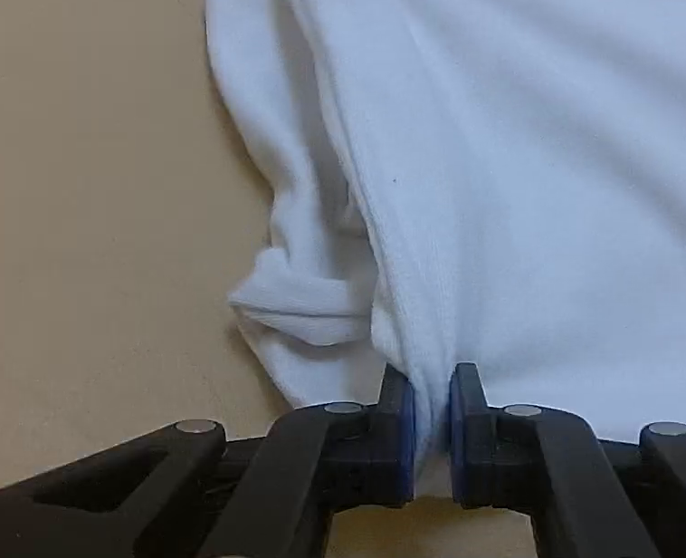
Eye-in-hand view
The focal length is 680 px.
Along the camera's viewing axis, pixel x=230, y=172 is 248 millimetres out.
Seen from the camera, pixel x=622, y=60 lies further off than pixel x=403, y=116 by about 33 millimetres.
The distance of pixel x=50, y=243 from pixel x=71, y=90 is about 70 millimetres.
